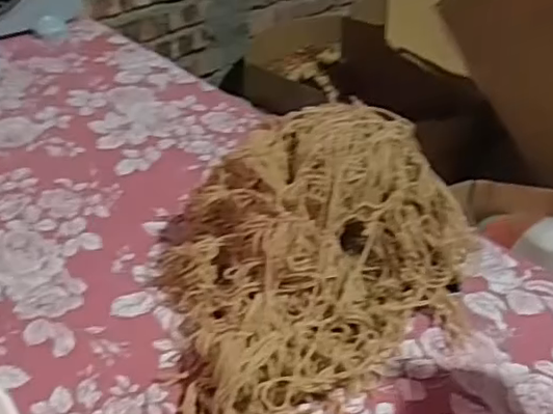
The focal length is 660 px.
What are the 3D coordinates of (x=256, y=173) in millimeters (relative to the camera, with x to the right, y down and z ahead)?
(-15, -25, 495)

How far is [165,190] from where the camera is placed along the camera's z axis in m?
0.65

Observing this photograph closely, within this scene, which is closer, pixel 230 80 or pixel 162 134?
pixel 162 134

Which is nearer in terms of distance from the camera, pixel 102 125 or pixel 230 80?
pixel 102 125

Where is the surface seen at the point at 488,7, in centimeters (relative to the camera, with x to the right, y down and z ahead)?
(36.4, -34.4, 117.4)

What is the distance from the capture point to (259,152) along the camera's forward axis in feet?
1.68

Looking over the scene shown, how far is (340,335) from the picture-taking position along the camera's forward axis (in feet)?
1.55

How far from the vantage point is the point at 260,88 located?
1446 mm

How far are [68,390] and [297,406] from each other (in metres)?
0.16

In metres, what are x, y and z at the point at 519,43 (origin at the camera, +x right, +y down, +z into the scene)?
(0.408, -0.276, 1.147)

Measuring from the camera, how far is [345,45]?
1765mm

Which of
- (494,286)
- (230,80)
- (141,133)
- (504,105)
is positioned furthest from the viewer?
(230,80)

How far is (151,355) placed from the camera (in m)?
0.47

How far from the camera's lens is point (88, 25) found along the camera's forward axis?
0.94m

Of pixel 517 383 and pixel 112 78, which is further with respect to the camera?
pixel 112 78

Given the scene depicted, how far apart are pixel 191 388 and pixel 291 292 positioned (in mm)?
97

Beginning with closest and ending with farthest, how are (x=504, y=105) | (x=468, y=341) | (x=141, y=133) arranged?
(x=468, y=341), (x=141, y=133), (x=504, y=105)

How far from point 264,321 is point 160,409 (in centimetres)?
9.3

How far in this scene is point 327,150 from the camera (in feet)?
1.58

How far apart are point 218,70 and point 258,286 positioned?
119.6 cm

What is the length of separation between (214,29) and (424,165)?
44.60 inches

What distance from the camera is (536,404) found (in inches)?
18.37

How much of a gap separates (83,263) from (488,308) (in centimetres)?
33.6
